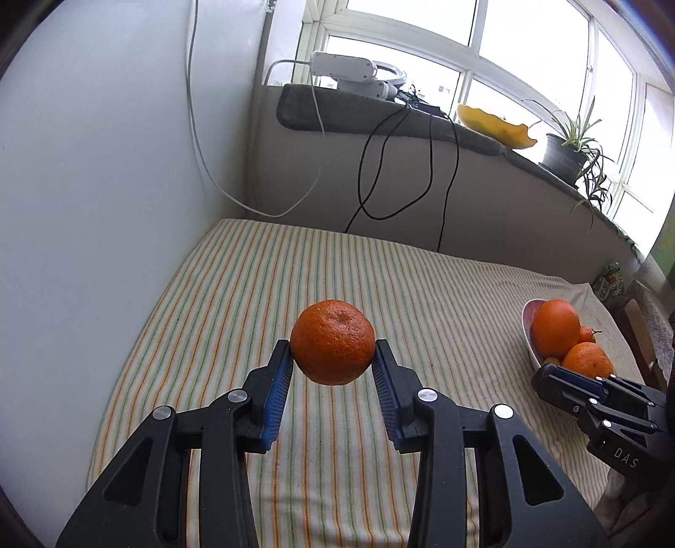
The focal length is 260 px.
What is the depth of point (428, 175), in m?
0.418
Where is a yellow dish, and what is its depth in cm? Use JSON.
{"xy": [511, 135], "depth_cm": 36.5}
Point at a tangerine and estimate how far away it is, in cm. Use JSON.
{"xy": [331, 335], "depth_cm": 10.1}
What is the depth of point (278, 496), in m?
0.111
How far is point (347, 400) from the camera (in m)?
0.175
